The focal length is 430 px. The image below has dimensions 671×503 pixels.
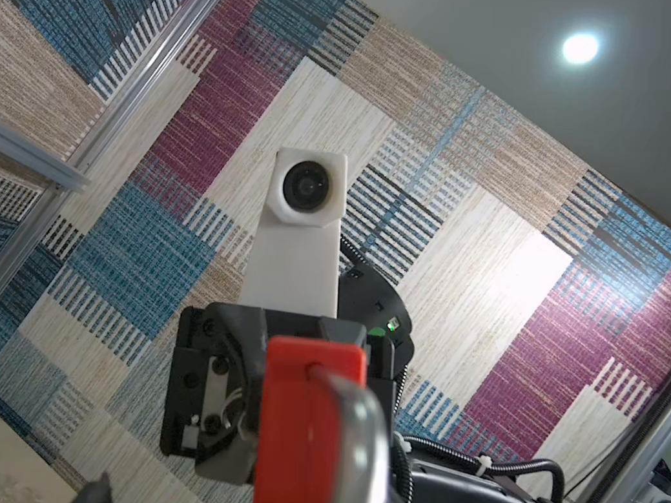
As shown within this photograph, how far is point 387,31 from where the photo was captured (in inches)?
32.43

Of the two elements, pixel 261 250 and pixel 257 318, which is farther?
pixel 261 250

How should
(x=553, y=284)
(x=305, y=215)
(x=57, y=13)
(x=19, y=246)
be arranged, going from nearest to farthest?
(x=305, y=215) → (x=57, y=13) → (x=19, y=246) → (x=553, y=284)

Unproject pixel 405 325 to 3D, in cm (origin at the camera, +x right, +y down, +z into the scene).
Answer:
(4.1, 4.5, 29.4)

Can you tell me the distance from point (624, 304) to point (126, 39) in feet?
3.03

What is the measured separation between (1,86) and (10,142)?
0.07 meters

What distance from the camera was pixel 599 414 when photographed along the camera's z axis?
0.83 m

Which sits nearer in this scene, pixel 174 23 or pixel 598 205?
pixel 174 23

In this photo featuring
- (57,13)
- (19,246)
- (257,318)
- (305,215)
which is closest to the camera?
(257,318)

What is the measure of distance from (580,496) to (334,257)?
0.81 metres

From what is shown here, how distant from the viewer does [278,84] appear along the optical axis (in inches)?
31.08

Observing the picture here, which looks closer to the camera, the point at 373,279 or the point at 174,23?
the point at 373,279

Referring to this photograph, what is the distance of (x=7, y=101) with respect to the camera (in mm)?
510

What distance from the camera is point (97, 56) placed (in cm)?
61.6

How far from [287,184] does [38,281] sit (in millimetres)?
732

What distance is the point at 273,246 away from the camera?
200mm

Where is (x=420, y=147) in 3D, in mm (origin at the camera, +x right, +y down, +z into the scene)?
(136, -169, 812)

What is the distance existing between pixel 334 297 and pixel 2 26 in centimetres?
52.9

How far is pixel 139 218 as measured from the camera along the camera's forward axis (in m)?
0.74

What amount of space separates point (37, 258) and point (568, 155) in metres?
0.95

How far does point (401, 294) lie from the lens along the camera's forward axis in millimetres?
789

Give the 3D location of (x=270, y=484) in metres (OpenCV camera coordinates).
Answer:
(-0.014, 0.043, 0.085)

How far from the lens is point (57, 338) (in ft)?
2.30
